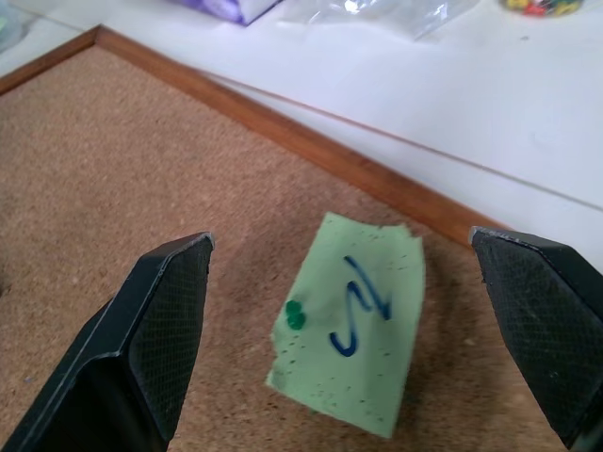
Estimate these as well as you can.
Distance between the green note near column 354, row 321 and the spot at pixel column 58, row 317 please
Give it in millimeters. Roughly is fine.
124 mm

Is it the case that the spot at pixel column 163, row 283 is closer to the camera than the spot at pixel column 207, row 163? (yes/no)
Yes

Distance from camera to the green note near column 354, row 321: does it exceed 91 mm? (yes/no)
Yes

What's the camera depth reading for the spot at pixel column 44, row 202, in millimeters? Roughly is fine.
195 mm

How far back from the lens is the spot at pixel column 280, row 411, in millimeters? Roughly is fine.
128 mm

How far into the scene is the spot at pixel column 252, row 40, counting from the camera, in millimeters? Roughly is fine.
283 mm

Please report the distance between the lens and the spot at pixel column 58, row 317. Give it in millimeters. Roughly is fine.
155 mm

